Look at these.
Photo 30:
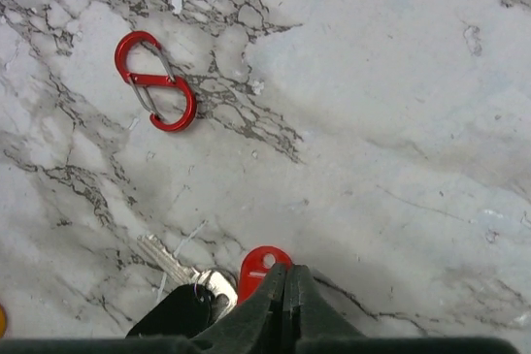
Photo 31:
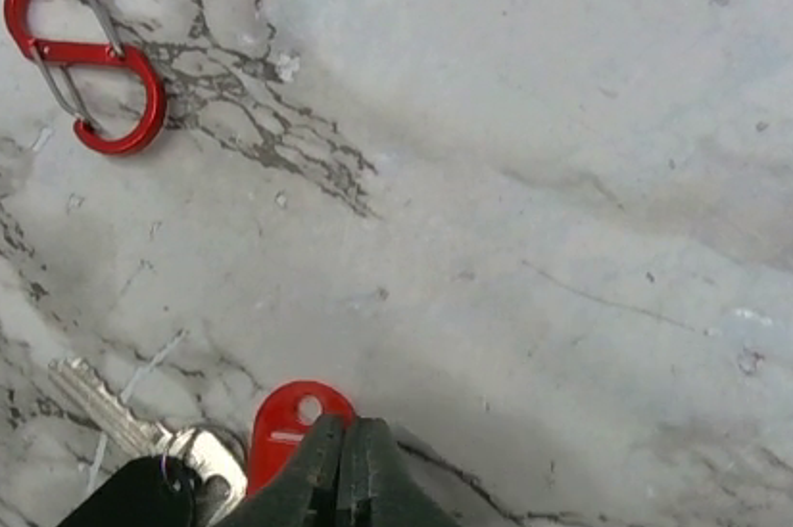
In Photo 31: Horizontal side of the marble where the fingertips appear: left
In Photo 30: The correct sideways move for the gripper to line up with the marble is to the right.
